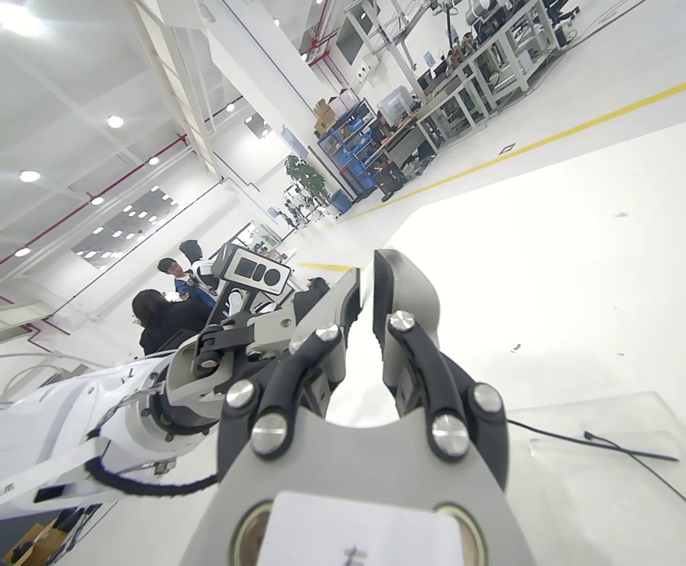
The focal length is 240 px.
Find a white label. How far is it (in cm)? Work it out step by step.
Pixel: (308, 529)
Edges: (267, 528), (459, 528)
Apparent size = 459 - 267 = 192 px
Real size ~ 3.5 cm
Depth = focal length * real size / apparent size = 240 * 3.5 / 192 = 4.4 cm
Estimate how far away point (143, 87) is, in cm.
488.9
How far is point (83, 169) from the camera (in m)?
4.902
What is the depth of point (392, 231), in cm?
286.5
